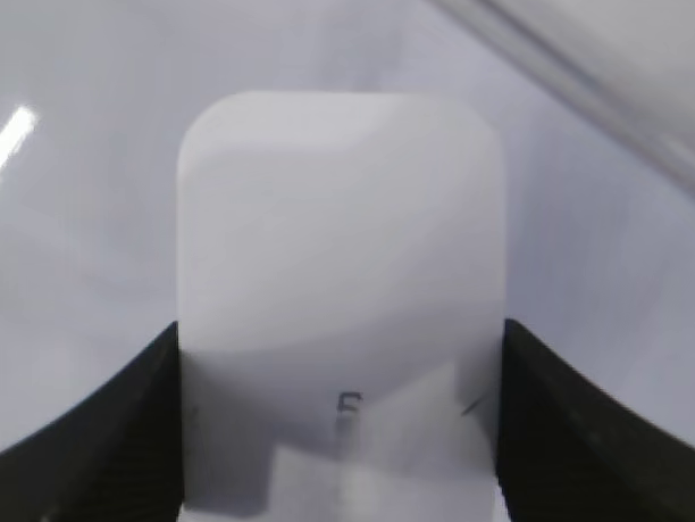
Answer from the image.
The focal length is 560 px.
I want the depth gap: how far behind the eraser seen at (x=340, y=293) is the spot at pixel (x=175, y=140)? Give it in cm.
=> 9.5 centimetres.
The spot at pixel (x=621, y=453) is less than 20 centimetres from camera, true? Reply YES or NO.
=> YES.
Tell me: the spot at pixel (x=403, y=491) or the spot at pixel (x=558, y=264), which is nearer the camera?
=> The spot at pixel (x=403, y=491).
Give the depth of the spot at pixel (x=466, y=396) relative to the camera. Give it in cm.
=> 10.5 centimetres.
need distance the eraser seen at (x=340, y=293) to the spot at pixel (x=558, y=264)
Give it in cm.
=> 13.2 centimetres.
what's the gap in depth from the spot at pixel (x=123, y=427) to the spot at pixel (x=649, y=64)
Give it in cm.
=> 11.6 centimetres.
